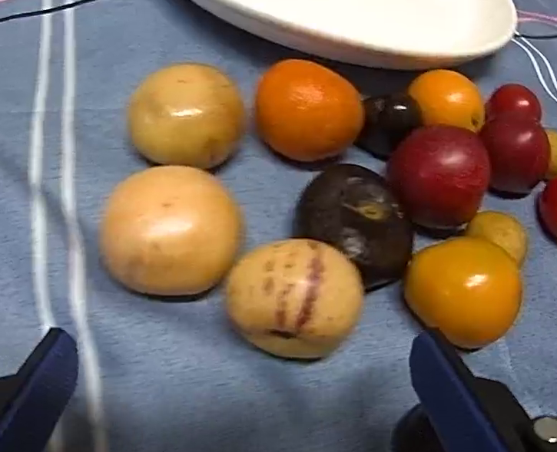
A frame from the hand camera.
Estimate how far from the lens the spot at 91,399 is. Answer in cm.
Approx. 12.6 centimeters
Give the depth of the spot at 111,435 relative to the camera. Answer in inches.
Approx. 4.8 inches
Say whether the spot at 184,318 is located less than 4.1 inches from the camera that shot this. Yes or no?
No
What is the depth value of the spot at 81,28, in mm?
Approx. 215 millimeters
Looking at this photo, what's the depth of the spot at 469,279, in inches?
Approx. 5.6 inches
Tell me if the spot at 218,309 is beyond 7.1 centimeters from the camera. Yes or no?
Yes
